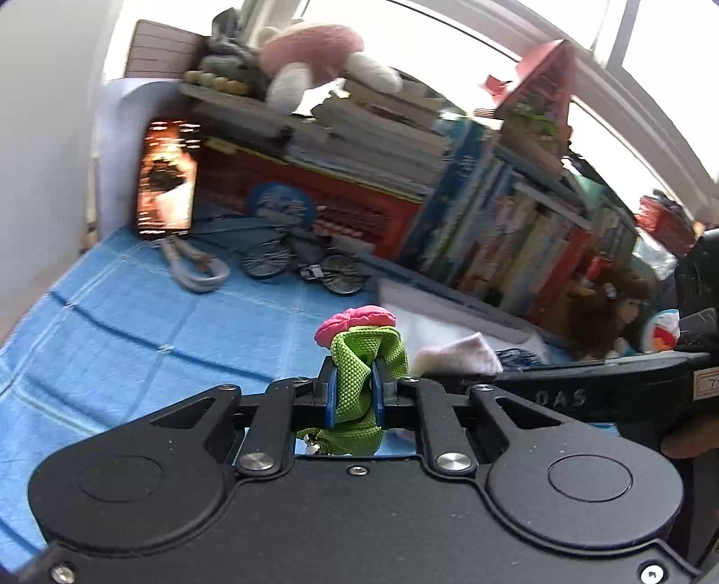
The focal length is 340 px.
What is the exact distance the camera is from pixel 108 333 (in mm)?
239

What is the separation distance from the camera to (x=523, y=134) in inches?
20.28

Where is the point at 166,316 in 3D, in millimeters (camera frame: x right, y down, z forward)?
(-188, 32, 291)

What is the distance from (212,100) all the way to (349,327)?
36.9 cm

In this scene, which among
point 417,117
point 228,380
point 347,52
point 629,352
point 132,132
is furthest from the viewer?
point 629,352

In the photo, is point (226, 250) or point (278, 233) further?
point (278, 233)

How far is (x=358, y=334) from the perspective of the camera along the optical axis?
14.4cm

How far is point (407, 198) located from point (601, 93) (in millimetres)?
606

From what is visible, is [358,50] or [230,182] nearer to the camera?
[358,50]

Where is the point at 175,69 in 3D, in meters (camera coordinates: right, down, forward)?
(-0.252, -0.296, 0.343)

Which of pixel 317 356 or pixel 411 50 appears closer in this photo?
pixel 317 356

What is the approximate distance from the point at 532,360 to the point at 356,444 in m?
0.373

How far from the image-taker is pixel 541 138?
525 mm

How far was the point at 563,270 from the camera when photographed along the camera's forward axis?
0.586 m

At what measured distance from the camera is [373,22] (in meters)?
0.544

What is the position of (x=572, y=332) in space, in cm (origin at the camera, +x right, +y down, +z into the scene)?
(44.0, 10.1, 58.3)

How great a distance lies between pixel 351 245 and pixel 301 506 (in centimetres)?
46.9

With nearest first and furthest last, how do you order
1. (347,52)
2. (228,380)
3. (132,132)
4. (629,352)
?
(228,380)
(132,132)
(347,52)
(629,352)

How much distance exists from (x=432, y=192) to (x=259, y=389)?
1.246 ft

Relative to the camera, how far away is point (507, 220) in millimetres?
553

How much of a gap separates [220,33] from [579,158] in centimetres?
70.1

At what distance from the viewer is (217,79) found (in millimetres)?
360

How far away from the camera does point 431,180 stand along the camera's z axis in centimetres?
45.8
